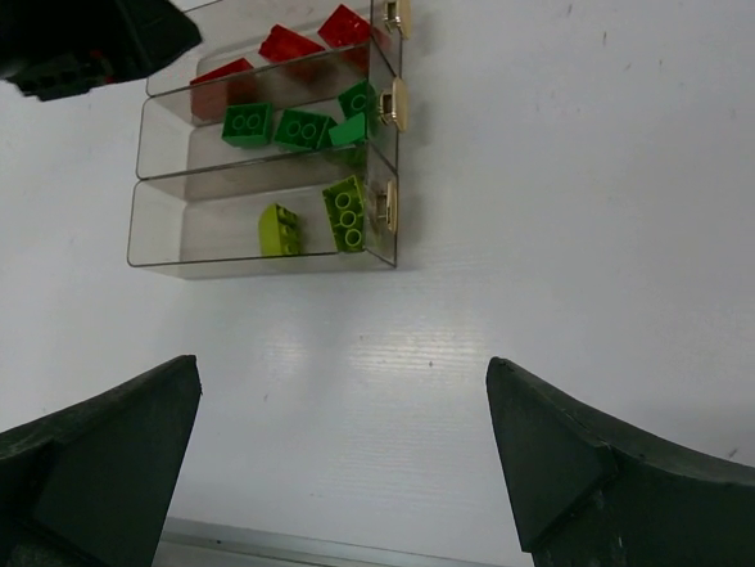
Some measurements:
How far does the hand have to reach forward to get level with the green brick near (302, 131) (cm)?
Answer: 30
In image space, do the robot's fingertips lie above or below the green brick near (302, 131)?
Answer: below
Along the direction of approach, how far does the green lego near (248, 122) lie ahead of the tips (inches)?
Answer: 13
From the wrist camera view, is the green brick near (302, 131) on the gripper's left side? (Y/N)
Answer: Y
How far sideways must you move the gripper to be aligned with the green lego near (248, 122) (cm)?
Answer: left by 10
